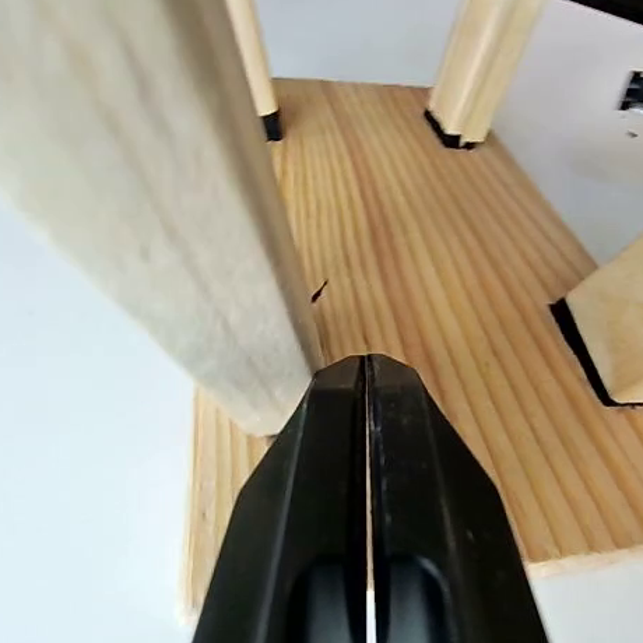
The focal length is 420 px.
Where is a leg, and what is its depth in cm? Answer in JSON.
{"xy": [94, 95], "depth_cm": 4.4}
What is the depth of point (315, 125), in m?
0.228
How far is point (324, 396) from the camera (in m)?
0.074
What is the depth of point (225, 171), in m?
0.054
